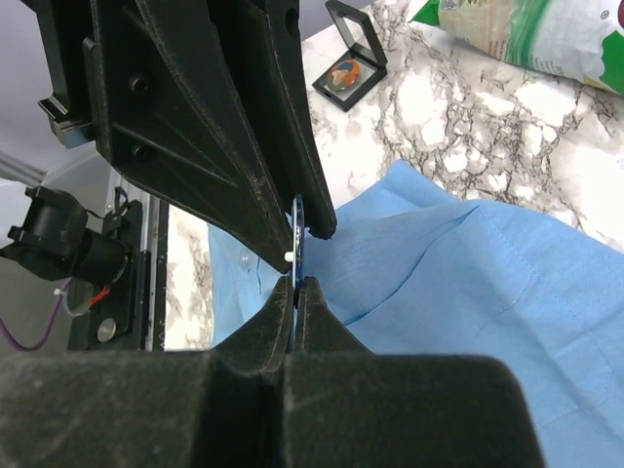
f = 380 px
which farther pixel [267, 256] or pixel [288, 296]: Pixel [267, 256].
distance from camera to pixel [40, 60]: 22 in.
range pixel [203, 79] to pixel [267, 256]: 3 in.
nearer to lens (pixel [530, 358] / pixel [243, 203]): Pixel [243, 203].
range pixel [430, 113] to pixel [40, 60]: 22 in.
